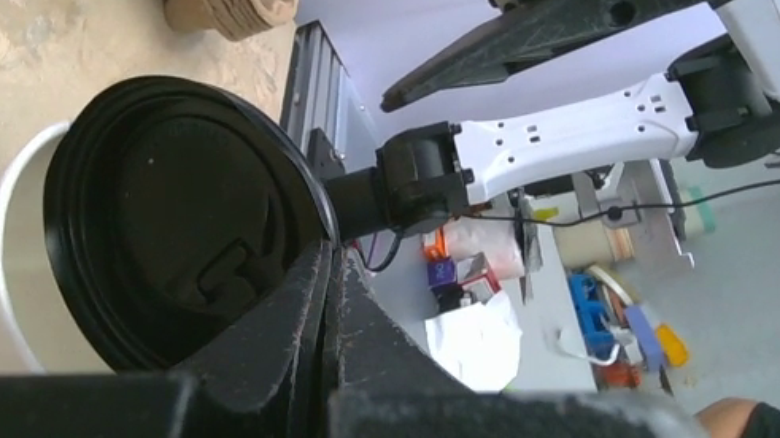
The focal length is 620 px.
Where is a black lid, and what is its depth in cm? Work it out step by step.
Location: (185, 203)
Edge pixels: (62, 291), (272, 123)
Size in the image = √((272 - 62)² + (291 - 123)²) = 269 px
Actual size ≈ 7.0 cm
Depth = focal length · actual size / size in the image = 620 · 7.0 / 269 = 16.1 cm
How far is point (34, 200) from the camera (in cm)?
16.6
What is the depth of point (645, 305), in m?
2.795
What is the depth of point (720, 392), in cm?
247.7
